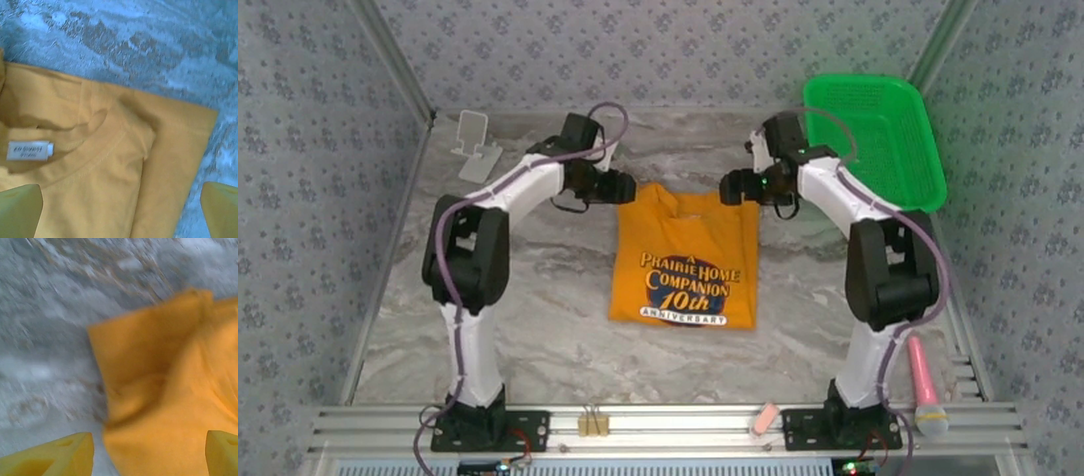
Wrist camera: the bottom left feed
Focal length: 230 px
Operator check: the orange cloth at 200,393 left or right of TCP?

For the orange cloth at 200,393, it's right.

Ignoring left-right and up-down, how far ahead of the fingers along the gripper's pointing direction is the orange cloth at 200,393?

3.7 centimeters.

